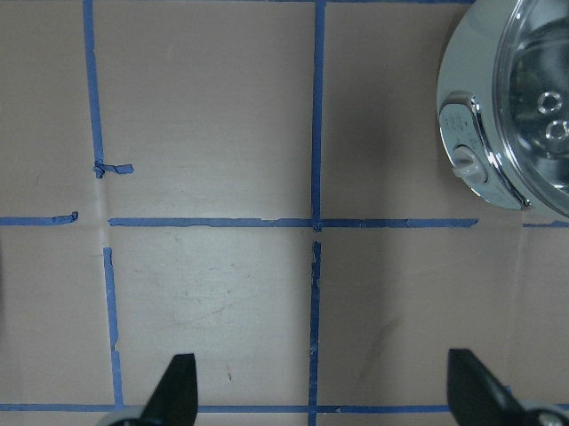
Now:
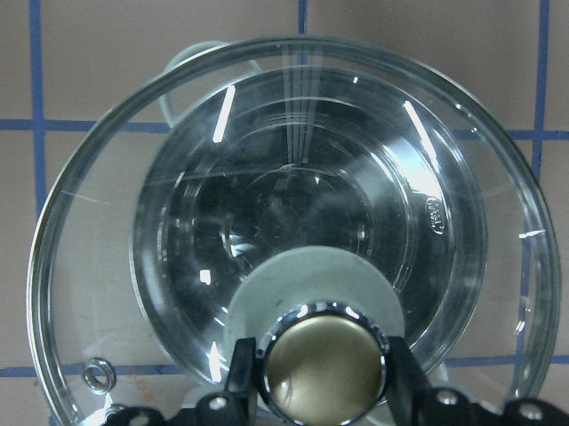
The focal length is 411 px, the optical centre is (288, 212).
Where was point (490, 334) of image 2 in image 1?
out of view
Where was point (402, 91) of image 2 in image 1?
out of view
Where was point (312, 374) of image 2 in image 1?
out of view
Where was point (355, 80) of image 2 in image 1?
out of view
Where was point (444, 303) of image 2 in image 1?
out of view
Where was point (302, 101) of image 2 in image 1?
out of view
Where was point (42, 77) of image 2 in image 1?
out of view
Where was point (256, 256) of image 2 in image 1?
out of view
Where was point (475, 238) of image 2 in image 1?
out of view
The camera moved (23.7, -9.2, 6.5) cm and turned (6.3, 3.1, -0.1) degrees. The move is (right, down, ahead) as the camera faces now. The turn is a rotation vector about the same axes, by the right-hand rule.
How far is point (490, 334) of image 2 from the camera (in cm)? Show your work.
Same point in image 1: out of view, so can't triangulate
Depth ≈ 42.3 cm
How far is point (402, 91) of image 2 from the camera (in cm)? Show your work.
Same point in image 1: out of view, so can't triangulate
Depth ≈ 20.1 cm
